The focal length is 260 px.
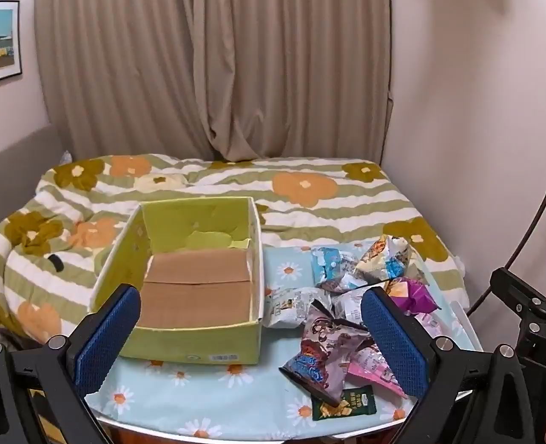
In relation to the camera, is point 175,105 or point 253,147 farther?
point 253,147

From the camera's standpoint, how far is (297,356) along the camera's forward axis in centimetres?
33.6

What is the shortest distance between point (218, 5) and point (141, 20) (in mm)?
430

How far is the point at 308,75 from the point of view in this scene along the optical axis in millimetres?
1364

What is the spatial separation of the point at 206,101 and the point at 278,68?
0.446m

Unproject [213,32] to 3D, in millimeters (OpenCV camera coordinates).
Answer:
(-290, -994, 1082)

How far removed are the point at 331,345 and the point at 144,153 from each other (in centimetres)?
148.6

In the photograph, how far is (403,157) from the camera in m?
1.371

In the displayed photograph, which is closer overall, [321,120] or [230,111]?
[230,111]

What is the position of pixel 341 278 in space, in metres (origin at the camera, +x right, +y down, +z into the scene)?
(0.128, 0.105, 0.466)

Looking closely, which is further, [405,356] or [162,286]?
[162,286]

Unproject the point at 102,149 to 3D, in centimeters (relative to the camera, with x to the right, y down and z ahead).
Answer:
(-104.6, -44.5, 131.7)

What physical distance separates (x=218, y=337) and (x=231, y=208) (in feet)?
1.022

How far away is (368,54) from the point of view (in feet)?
4.132

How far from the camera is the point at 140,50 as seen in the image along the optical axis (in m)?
1.072

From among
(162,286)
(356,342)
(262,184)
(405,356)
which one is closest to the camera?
(405,356)

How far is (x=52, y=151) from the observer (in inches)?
43.18

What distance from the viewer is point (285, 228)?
38.96 inches

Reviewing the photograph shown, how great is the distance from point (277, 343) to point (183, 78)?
1.358 m

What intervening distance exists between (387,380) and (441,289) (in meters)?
0.571

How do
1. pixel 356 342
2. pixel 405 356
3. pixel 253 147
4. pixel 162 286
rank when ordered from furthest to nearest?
pixel 253 147
pixel 162 286
pixel 356 342
pixel 405 356

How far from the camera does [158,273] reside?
1.702 ft

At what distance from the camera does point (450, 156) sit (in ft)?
3.125
